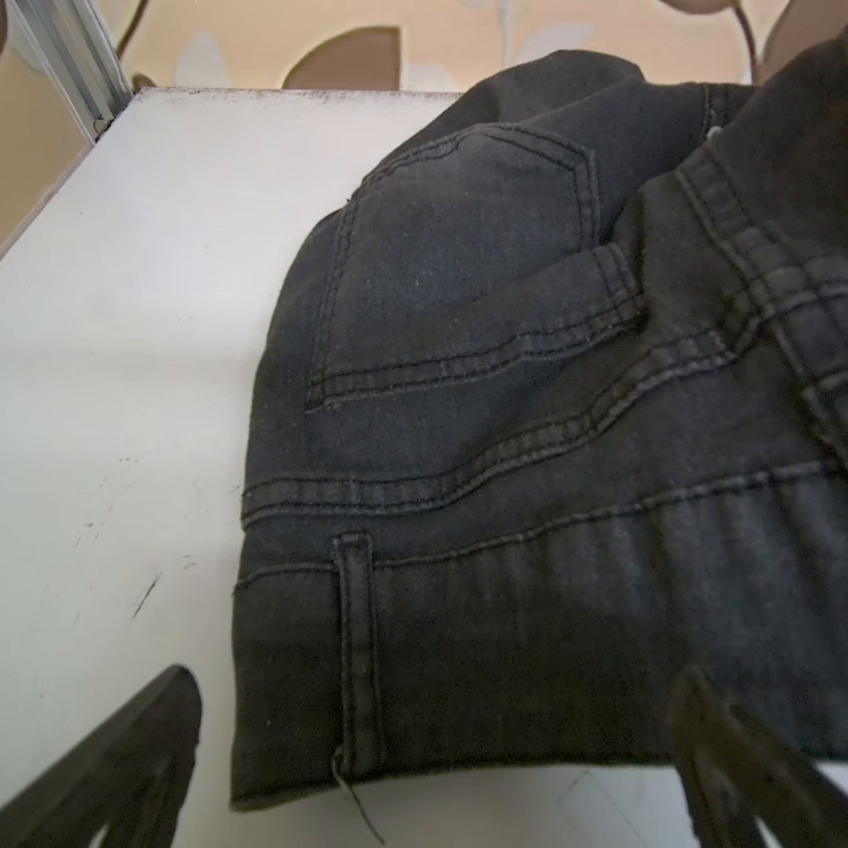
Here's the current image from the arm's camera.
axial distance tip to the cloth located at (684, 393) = 45 millimeters
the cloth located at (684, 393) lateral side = right
